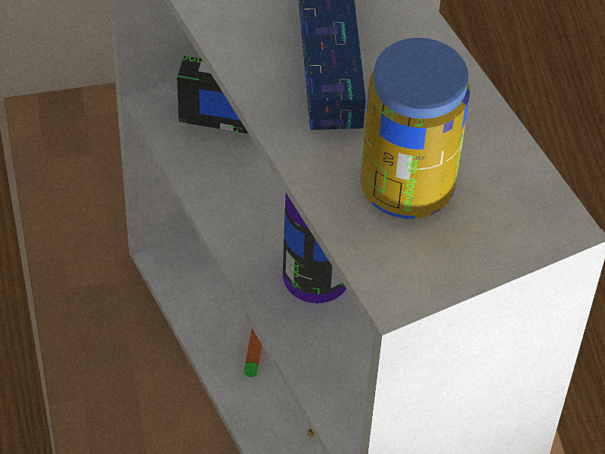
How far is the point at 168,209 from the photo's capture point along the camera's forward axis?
2.038m

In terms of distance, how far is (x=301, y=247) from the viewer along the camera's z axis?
164.7 cm

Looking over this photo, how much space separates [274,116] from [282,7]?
12.2 cm

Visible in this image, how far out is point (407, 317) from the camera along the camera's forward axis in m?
1.375

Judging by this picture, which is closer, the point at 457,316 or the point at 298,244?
the point at 457,316

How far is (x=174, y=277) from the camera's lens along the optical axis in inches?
81.03

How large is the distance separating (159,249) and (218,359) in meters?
0.163

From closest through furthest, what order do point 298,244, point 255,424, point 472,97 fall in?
point 472,97
point 298,244
point 255,424

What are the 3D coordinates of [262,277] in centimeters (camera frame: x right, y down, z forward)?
(-3.8, 4.8, 172.7)

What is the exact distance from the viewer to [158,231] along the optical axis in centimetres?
206.1

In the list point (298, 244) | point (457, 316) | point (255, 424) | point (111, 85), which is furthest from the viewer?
point (111, 85)

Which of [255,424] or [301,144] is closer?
[301,144]

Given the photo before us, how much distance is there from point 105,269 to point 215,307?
0.140 metres

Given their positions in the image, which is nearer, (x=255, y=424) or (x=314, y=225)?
(x=314, y=225)

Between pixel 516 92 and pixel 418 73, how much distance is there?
2.134m

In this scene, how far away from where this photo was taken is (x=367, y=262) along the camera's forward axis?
55.28 inches

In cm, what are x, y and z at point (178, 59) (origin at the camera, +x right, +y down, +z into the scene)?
(-12.5, -17.0, 184.9)

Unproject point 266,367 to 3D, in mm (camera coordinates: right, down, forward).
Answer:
(-39, 153, 1991)

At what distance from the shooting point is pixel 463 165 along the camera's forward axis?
1.464 m

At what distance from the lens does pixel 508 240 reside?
142.1 centimetres

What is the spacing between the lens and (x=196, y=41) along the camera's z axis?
153.5cm

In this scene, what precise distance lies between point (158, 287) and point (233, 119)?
30.5 centimetres

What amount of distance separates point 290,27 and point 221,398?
1.817ft
